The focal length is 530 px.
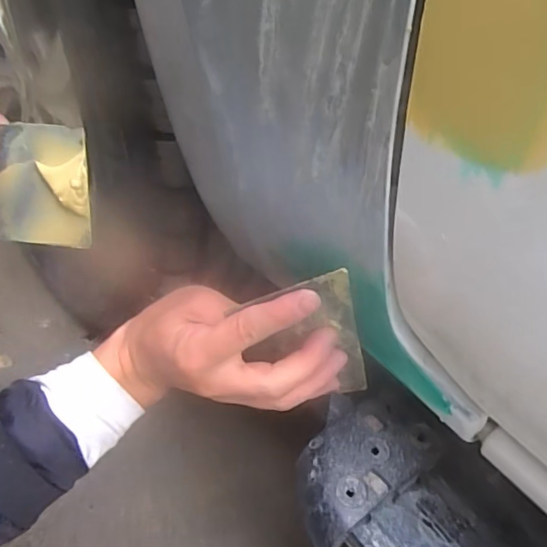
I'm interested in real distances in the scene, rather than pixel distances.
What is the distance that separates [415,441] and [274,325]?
6.23 inches

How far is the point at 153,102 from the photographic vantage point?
43.7 centimetres

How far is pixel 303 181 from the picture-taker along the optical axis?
0.943 ft

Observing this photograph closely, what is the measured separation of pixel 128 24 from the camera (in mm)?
418

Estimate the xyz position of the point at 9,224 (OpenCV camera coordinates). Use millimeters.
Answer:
(-172, -31, 338)

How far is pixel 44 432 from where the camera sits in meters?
0.323

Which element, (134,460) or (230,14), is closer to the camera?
(230,14)

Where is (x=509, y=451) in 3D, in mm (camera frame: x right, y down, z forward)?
(127, 96, 282)

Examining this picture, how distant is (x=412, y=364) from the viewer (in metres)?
0.308

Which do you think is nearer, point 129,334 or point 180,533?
point 129,334

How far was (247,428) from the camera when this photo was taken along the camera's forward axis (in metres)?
0.721

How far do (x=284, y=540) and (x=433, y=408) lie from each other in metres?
0.385

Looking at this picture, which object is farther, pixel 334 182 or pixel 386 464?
pixel 386 464

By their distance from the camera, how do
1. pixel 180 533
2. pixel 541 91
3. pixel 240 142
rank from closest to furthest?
pixel 541 91, pixel 240 142, pixel 180 533

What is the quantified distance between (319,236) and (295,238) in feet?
0.069

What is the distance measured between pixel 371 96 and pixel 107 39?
291mm

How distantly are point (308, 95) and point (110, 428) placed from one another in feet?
0.816

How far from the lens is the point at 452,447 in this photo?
1.257 feet

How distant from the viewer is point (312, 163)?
0.276m

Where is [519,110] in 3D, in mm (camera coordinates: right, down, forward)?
(86, -56, 196)

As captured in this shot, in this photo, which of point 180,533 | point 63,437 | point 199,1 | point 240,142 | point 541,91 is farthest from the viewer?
point 180,533

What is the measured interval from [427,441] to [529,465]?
0.098 meters

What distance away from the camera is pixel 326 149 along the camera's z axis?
0.878 ft
